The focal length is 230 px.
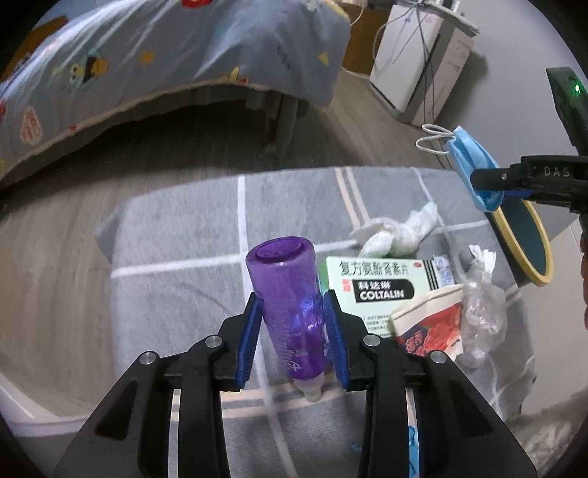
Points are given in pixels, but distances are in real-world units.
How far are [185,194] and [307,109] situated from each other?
1.897ft

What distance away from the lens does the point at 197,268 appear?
18.7 cm

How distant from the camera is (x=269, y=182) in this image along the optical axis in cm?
24.2

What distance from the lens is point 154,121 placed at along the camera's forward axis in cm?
63.8

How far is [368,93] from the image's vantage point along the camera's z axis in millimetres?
955

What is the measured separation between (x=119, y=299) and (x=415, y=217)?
1.046 feet

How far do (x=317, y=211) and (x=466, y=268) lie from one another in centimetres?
20.6

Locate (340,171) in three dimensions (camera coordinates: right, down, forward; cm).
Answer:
(5.8, -8.9, 26.6)

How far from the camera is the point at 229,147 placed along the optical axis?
0.597 meters

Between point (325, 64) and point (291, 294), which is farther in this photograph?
point (325, 64)

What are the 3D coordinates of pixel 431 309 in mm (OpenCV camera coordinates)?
(115, 56, 158)

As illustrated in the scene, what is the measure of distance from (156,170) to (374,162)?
0.653 metres

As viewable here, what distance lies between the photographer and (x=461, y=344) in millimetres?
145

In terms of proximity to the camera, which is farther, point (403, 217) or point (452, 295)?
point (403, 217)

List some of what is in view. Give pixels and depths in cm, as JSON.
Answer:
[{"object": "green-and-white medicine box", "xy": [375, 287], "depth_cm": 17.3}, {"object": "grey rug", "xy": [184, 239], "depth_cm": 19.7}, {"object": "purple bottle", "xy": [287, 291], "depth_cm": 10.2}, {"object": "red-printed paper cup", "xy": [430, 327], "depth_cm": 15.4}]

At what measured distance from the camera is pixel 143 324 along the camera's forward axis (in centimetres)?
15.3

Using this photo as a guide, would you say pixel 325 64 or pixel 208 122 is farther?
pixel 208 122

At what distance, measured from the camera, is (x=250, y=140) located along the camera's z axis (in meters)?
0.621
